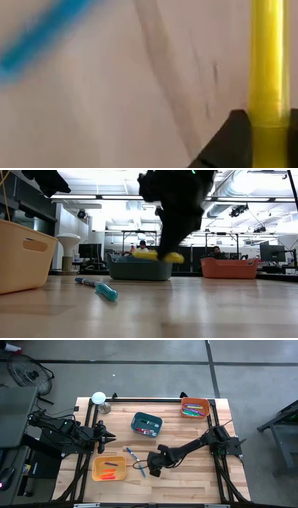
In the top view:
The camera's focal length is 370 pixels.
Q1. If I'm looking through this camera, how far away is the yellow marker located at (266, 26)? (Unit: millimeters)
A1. 91

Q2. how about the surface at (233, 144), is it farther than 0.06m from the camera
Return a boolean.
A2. true

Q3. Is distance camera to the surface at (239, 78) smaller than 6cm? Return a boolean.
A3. false

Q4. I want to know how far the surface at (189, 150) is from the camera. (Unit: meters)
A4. 0.161

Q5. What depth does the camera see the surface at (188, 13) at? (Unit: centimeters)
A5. 16.3

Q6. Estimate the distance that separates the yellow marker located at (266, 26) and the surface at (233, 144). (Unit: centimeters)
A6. 3.2

